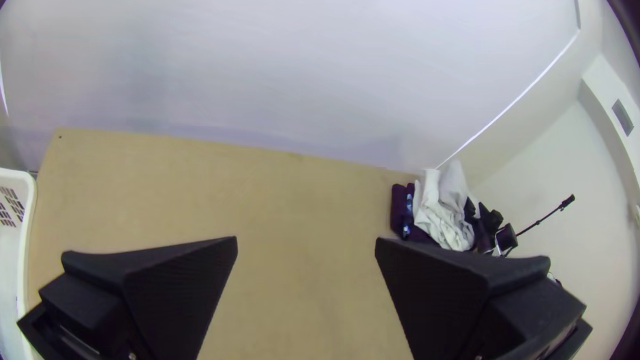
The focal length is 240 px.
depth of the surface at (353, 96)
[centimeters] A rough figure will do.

Looks like 62 cm.

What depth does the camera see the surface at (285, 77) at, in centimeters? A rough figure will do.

About 51 cm from the camera.

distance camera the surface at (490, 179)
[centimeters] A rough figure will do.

It's 162 cm away.

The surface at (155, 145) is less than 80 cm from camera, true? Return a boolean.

True

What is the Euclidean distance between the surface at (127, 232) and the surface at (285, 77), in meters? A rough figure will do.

About 0.46 m apart.

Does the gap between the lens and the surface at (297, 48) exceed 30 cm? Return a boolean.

True

